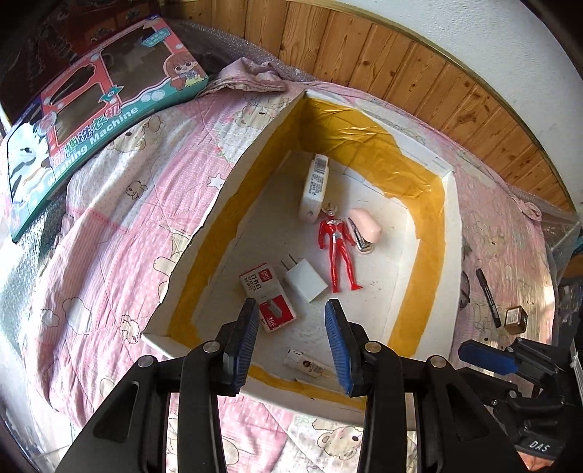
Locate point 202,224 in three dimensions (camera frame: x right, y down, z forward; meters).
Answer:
(-0.062, -0.015, 0.147)

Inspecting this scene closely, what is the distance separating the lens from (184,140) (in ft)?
1.034

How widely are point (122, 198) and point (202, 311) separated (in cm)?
20.7

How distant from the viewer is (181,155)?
1.004 ft

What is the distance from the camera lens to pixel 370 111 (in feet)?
1.418

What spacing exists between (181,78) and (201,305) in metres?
0.375

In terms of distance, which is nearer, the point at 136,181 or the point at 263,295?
the point at 263,295

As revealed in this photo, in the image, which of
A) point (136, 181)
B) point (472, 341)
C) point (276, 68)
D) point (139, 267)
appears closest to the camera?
point (472, 341)

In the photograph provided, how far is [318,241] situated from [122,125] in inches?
14.21

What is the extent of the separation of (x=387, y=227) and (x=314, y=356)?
212 mm

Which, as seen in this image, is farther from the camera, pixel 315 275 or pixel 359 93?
pixel 359 93

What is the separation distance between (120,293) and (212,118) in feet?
1.074

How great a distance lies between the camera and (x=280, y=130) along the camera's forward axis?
0.231 meters

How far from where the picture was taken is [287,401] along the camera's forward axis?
119 millimetres

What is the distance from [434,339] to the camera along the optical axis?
16.2 centimetres

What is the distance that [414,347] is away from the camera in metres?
0.185

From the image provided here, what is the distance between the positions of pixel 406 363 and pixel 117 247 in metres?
0.333

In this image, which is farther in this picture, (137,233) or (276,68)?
(276,68)

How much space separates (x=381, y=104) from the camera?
43.1 centimetres

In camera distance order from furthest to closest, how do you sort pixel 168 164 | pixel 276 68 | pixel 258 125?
pixel 276 68 → pixel 258 125 → pixel 168 164

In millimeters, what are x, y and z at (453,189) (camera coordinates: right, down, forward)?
(201, -72, 218)

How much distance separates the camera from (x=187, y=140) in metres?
0.318

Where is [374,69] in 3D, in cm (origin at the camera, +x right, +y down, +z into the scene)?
(19.1, -40.8, 36.9)
